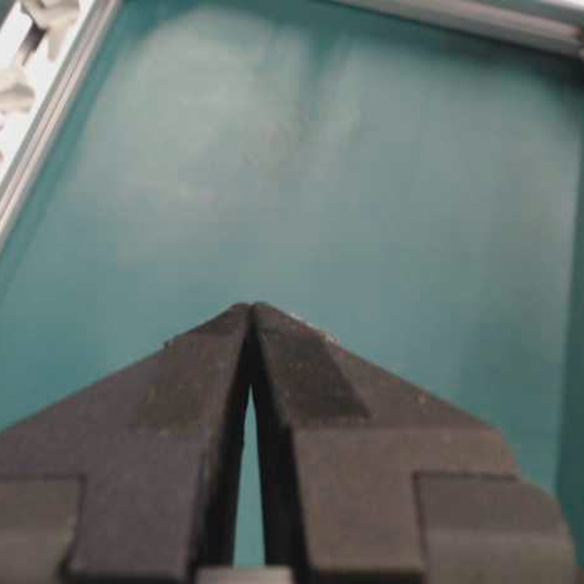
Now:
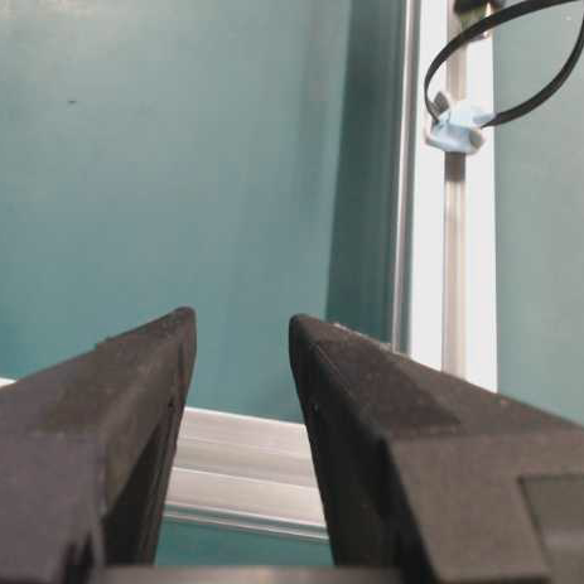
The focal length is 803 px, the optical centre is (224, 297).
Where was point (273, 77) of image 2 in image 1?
[491, 312]
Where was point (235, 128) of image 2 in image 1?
[450, 369]
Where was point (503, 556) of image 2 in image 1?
on the gripper
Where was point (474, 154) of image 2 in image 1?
out of view
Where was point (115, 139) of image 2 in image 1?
hidden
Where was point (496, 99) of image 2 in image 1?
out of view
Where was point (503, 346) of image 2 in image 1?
out of view
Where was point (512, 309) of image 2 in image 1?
out of view
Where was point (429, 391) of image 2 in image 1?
on the gripper
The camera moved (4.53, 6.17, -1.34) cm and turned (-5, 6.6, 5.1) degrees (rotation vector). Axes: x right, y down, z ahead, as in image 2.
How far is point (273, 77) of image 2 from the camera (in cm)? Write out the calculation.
Same point in image 1: (491, 312)
Lens distortion: small
With the camera's turn undone = (491, 312) rotated by (5, -6.6, -5.1) degrees = (390, 223)
Parallax in y = 223 - 77 = 146 px
Pixels from centre = 223 - 297 = -74 px
Depth = (focal length * move down - pixels from centre * move ahead) / parallax = (803 * 6.17 - (-74) * (-1.34)) / 146 = (4954.51 - 99.16) / 146 = 4855.35 / 146 = 33.3 cm
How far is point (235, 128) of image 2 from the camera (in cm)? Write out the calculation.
Same point in image 1: (450, 369)
Lens distortion: small
With the camera's turn undone = (450, 369) rotated by (5, -6.6, -5.1) degrees = (355, 282)
Parallax in y = 282 - 128 = 154 px
Pixels from centre = 282 - 297 = -15 px
Depth = (focal length * move down - pixels from centre * move ahead) / parallax = (803 * 6.17 - (-15) * (-1.34)) / 154 = (4954.51 - 20.1) / 154 = 4934.41 / 154 = 32.0 cm
